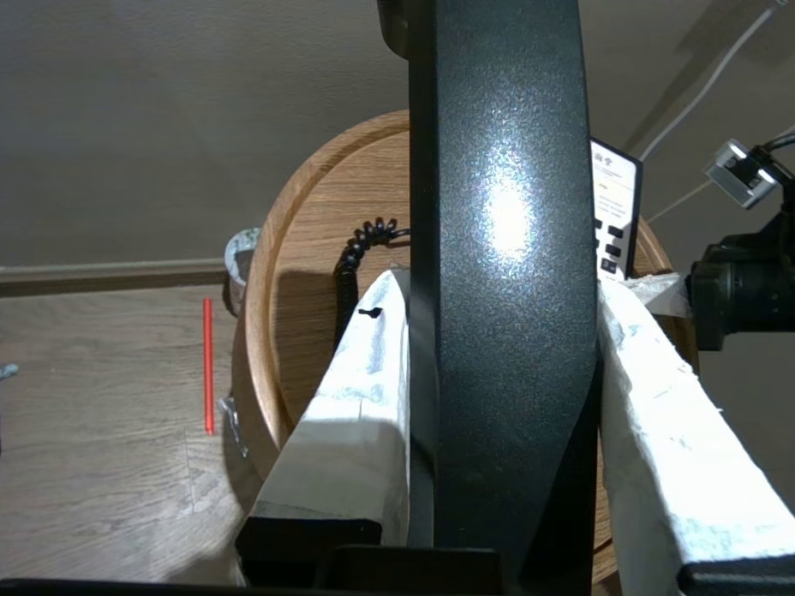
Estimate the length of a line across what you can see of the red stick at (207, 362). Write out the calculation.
Real size ≈ 23.7 cm
Opposite edges: (207, 297), (209, 434)
Apparent size = sqrt((209 - 207)^2 + (434 - 297)^2) = 137 px
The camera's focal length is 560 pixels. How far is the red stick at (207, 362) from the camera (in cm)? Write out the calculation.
Distance = focal length * real size / apparent size = 560 * 23.7 / 137 = 96.9 cm
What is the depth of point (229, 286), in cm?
90.7
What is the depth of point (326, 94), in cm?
56.6
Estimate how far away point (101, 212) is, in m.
0.697
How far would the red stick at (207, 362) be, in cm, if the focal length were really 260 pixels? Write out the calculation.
Distance = focal length * real size / apparent size = 260 * 23.7 / 137 = 45.0 cm
